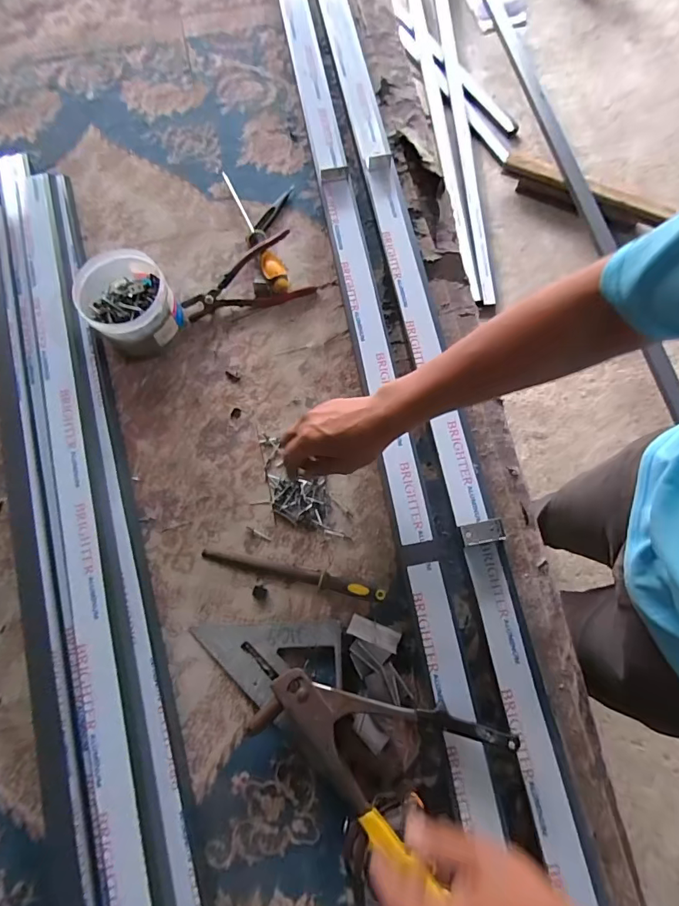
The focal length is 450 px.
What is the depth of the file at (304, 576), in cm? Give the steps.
Edges: (201, 553), (385, 594)
Actual span parallel to the image plane ≈ 22.9 cm
Span in pixels = √((385 - 201)² + (594 - 553)²) = 189 px
Depth = focal length · actual span / span in pixels = 450 · 22.9 / 189 = 54.5 cm
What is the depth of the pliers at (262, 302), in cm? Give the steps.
Edges: (181, 307), (317, 288)
Actual span parallel to the image plane ≈ 20.3 cm
Span in pixels = √((317 - 181)² + (307 - 288)²) = 137 px
Depth = focal length · actual span / span in pixels = 450 · 20.3 / 137 = 66.7 cm
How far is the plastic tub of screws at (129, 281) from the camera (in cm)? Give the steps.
Edges: (98, 254), (152, 352)
Actual span parallel to the image plane ≈ 15.4 cm
Span in pixels = √((152 - 98)² + (352 - 254)²) = 112 px
Depth = focal length · actual span / span in pixels = 450 · 15.4 / 112 = 61.9 cm
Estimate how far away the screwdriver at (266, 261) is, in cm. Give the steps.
Edges: (224, 171), (272, 290)
Actual span parallel to the image plane ≈ 19.8 cm
Span in pixels = √((272 - 224)² + (290 - 171)²) = 128 px
Depth = focal length · actual span / span in pixels = 450 · 19.8 / 128 = 69.6 cm
